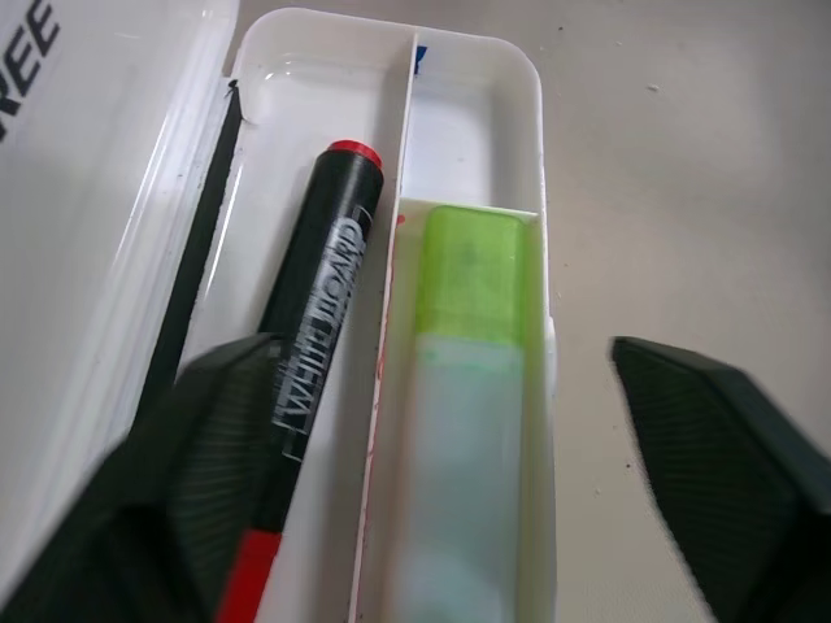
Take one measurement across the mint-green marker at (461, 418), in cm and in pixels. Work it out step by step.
Physical size ≈ 2.4 cm
Edge pixels: (408, 413), (520, 424)
Size in pixels = √((520 - 408)² + (424 - 413)²) = 113 px
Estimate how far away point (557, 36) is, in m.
0.171
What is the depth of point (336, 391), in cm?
12.2
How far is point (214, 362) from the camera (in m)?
0.080
